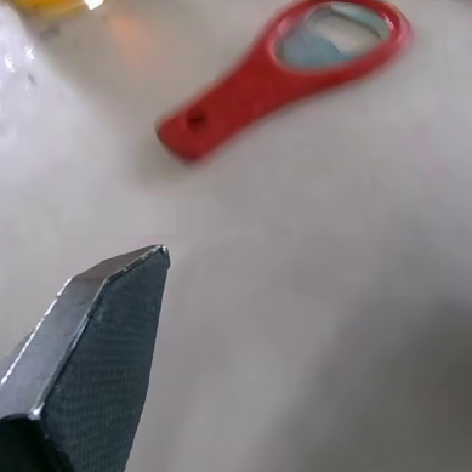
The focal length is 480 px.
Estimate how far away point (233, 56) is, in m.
0.167
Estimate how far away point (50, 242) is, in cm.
13.3
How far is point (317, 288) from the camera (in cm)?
11.0
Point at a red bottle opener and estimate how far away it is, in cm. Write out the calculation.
Position in the image: (290, 63)
Opposite edges: (158, 125), (393, 7)
Size in pixels = sqrt((393 - 158)^2 + (125 - 7)^2) = 263 px
Physical size ≈ 8.8 cm
Distance from the camera = focal length * physical size / size in pixels = 480 * 8.8 / 263 = 16.1 cm
